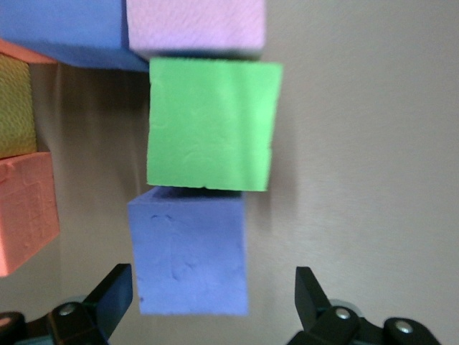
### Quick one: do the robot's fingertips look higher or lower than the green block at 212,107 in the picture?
lower

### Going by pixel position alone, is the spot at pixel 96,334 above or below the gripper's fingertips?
below

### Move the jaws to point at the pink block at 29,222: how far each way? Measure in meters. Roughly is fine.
left by 0.11 m, up by 0.03 m

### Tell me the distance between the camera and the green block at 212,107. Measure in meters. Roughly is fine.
0.12 m

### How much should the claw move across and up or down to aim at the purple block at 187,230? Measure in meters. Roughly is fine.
left by 0.01 m, up by 0.04 m

